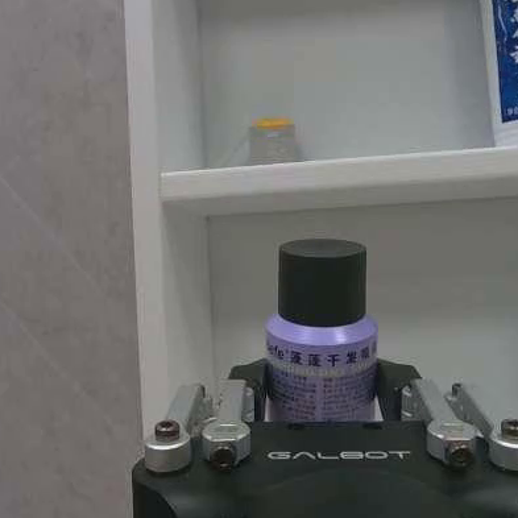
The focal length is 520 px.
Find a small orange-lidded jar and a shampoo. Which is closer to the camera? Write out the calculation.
Small orange-lidded jar: at (273, 141), depth ≈ 35.4 cm
Shampoo: at (320, 336), depth ≈ 18.1 cm
Comparison: 18.1 < 35.4
Closer: shampoo
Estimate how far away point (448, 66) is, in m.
0.375
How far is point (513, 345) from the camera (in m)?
0.370
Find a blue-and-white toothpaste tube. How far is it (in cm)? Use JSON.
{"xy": [516, 40], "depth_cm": 32.5}
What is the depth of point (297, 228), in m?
0.391
